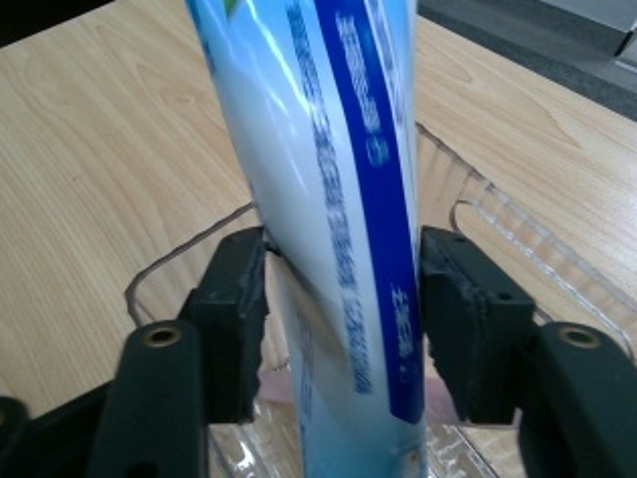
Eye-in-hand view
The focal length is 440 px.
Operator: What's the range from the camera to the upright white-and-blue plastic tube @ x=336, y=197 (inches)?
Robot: Roughly 3.1 inches from the viewpoint.
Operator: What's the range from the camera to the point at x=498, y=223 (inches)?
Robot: Roughly 9.4 inches from the viewpoint.
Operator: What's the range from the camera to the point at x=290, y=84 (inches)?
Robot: Roughly 2.9 inches from the viewpoint.
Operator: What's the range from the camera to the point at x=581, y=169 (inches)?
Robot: Roughly 10.5 inches from the viewpoint.
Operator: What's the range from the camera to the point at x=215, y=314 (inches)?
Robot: Roughly 2.8 inches from the viewpoint.
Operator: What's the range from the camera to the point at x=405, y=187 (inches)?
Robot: Roughly 3.2 inches from the viewpoint.
